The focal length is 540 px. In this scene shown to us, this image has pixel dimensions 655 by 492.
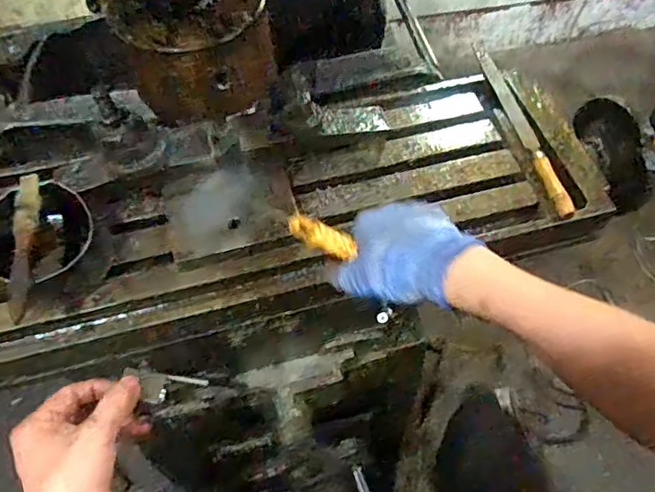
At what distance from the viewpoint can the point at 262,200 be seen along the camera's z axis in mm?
564

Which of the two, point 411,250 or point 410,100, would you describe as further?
point 410,100

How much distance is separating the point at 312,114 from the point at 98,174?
0.236 meters

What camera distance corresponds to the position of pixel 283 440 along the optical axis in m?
0.652

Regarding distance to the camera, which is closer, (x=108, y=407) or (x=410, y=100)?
(x=108, y=407)

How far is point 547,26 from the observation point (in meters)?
2.047

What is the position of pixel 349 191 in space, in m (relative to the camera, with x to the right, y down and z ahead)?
(0.025, -0.059, 0.592)

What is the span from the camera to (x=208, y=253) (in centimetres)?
53.4

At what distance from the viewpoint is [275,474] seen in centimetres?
64.2

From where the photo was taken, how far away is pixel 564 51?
2123 mm

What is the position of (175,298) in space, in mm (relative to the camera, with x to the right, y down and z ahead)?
(-144, 50, 524)

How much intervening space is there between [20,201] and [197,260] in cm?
16.7

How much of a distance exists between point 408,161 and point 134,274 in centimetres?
31.6

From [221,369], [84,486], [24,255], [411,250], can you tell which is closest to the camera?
[84,486]

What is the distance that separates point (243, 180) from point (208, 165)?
40mm

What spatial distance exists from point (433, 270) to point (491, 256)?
0.048 metres

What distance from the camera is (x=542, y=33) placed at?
2.077 meters

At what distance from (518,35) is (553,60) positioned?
0.652 ft

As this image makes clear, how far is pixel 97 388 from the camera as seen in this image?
1.374ft

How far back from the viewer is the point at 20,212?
508 mm

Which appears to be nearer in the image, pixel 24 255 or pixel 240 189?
pixel 24 255

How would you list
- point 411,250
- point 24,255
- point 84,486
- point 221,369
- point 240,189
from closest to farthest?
1. point 84,486
2. point 411,250
3. point 24,255
4. point 240,189
5. point 221,369

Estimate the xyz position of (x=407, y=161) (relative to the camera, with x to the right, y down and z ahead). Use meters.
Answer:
(0.091, -0.096, 0.616)
